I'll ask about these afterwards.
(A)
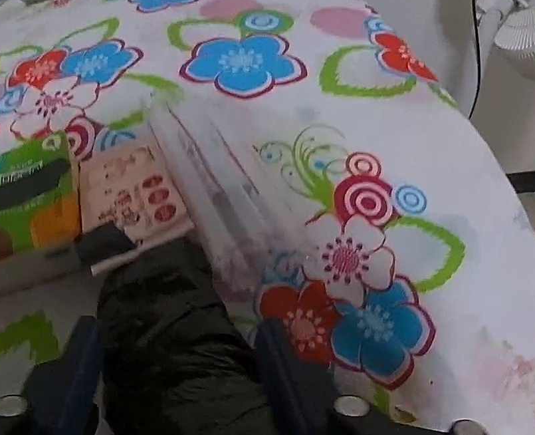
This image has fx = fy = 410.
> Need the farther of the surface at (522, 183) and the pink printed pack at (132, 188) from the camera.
I think the surface at (522, 183).
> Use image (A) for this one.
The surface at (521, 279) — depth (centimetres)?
It's 15.1 centimetres away.
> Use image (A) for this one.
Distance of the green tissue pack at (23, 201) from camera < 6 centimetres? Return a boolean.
false
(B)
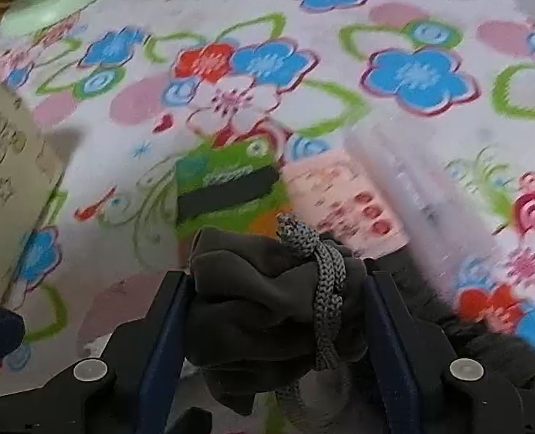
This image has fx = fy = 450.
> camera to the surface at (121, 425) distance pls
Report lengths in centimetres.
Looks like 7.1 centimetres.
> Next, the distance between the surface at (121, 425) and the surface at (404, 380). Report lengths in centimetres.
5.2 centimetres or so.
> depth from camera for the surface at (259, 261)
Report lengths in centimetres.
11.9 centimetres or so.
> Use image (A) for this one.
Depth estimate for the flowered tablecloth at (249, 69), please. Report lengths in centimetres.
Maybe 24.9 centimetres.
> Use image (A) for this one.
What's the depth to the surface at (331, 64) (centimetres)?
Its depth is about 25.1 centimetres.
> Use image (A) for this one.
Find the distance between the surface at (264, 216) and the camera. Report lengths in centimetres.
15.1 centimetres or so.
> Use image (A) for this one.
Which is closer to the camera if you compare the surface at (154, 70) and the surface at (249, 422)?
It's the surface at (249, 422).
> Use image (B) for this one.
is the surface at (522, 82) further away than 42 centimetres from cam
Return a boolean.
false
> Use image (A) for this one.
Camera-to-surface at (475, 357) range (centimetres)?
13.2 centimetres from the camera.
